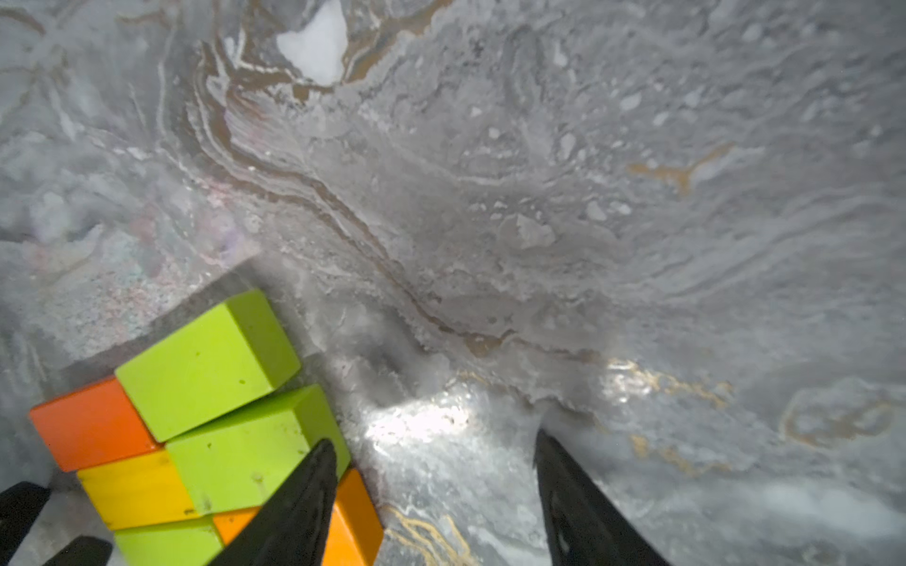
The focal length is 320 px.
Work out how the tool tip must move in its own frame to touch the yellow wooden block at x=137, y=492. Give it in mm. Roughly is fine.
It's 119mm to the left, 38mm down and 12mm forward in the gripper's frame.
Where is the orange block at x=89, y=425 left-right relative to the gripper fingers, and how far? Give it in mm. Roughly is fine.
Estimate: 132mm to the left.
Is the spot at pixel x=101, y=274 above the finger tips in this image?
Yes.
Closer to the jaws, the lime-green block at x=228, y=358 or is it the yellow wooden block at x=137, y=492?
the lime-green block
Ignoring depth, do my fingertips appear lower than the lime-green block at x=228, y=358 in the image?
Yes.
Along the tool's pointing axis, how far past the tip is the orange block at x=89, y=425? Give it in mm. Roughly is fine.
19mm along the approach axis.
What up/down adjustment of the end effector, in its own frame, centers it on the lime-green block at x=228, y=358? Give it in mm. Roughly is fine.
For the arm to point straight at the lime-green block at x=228, y=358, its up/down shift in the gripper's frame is 23mm up.
